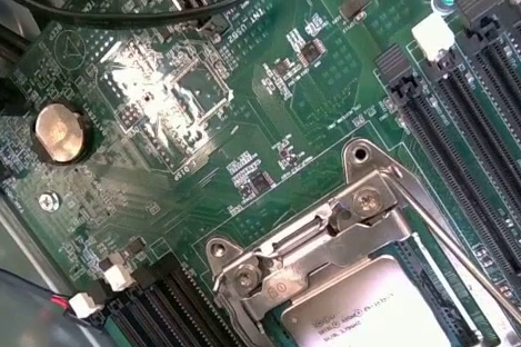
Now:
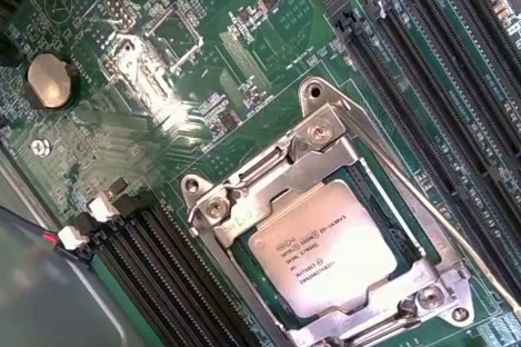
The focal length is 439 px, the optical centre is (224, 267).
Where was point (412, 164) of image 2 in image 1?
[471, 237]
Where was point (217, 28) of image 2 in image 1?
[249, 81]
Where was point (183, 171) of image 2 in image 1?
[208, 234]
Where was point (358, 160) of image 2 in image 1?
[410, 236]
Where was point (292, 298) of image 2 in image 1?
out of view
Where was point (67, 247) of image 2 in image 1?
[79, 315]
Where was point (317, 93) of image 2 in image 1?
[362, 156]
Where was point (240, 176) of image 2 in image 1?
[274, 245]
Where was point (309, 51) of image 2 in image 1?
[355, 110]
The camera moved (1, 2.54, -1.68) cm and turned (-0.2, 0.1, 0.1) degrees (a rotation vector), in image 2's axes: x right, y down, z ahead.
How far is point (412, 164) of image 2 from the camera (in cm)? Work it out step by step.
In image 1: (471, 237)
Lens distortion: small
Without the rotation = (471, 237) rotated by (0.2, -0.1, -0.1) degrees = (470, 235)
Parallax in y = 235 - 164 = 71 px
Pixels from centre = 235 - 267 = -32 px
Depth = (focal length * move down - pixels from centre * move ahead) / parallax = (439 * 2.54 - (-32) * (-1.68)) / 71 = (1115.06 - 53.76) / 71 = 1061.3 / 71 = 14.9 cm
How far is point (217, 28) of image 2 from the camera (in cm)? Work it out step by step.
In image 1: (249, 81)
Lens distortion: small
Without the rotation = (249, 81) rotated by (0.2, -0.1, -0.1) degrees = (248, 79)
Parallax in y = 79 - 28 = 51 px
Pixels from centre = 79 - 267 = -188 px
Depth = (focal length * move down - pixels from centre * move ahead) / parallax = (439 * 2.54 - (-188) * (-1.68)) / 51 = (1115.06 - 315.84) / 51 = 799.22 / 51 = 15.7 cm
